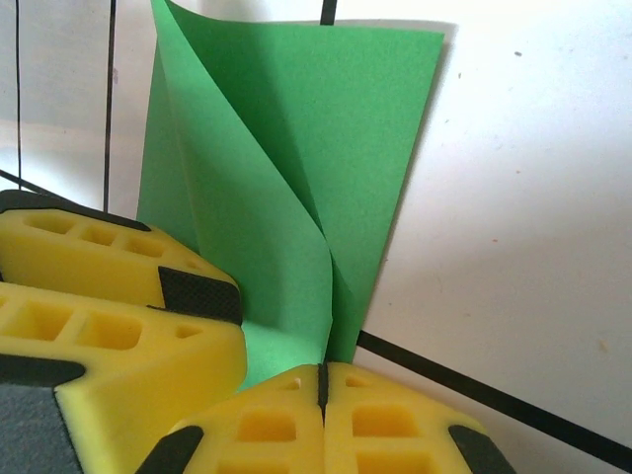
1. Left or right: where is the green sheet at <281, 125> relative to the jaws? Answer in a sentence.
The green sheet at <281, 125> is positioned to the gripper's left.
2. How much does the wrist need to advance for the fingertips to be even with the green sheet at <281, 125>? Round it. Answer in a sentence.
Ignoring sideways offset, the green sheet at <281, 125> is ahead of the fingertips along the approach axis by 3cm.
3. Point the gripper at the green sheet at <281, 125>: going by the camera picture, up or down? Answer in a sentence.
To face the green sheet at <281, 125> head-on, the arm should shift in its camera frame up.
